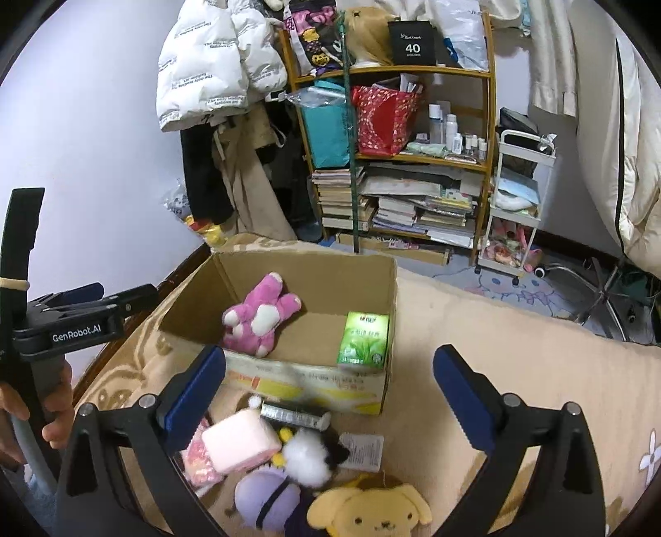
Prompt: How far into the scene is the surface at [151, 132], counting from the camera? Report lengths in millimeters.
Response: roughly 810 mm

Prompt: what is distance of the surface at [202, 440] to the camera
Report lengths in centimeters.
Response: roughly 22.9 cm

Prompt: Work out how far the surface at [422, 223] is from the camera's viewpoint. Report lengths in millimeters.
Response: roughly 971 mm

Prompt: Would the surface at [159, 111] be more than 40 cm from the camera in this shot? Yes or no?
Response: yes

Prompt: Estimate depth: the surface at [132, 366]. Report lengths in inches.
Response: roughly 13.4 in

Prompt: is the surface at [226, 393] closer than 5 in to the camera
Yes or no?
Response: no

